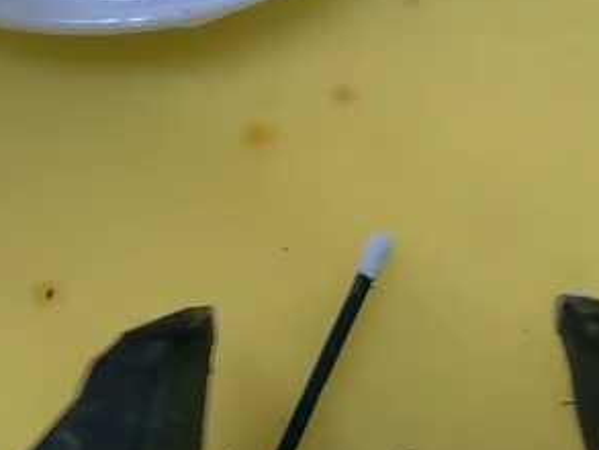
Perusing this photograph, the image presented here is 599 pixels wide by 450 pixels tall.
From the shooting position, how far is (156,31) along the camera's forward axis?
155 millimetres

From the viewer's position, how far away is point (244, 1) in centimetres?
14.4

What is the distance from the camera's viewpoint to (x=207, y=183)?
137 millimetres

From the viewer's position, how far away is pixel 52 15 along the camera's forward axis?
0.141 meters

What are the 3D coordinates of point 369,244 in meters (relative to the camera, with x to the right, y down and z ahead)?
(0.011, 0.003, 0.128)

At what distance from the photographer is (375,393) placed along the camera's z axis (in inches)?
4.56

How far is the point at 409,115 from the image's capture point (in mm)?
144

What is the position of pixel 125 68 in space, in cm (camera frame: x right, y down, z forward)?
(-3.2, -2.9, 15.1)

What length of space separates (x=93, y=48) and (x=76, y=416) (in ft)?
0.309

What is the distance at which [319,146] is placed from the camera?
0.141 metres

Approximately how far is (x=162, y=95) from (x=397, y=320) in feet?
0.199

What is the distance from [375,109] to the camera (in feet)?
0.477

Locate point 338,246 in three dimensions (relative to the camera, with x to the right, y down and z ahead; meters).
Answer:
(0.006, 0.004, 0.130)

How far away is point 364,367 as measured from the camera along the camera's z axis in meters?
0.118
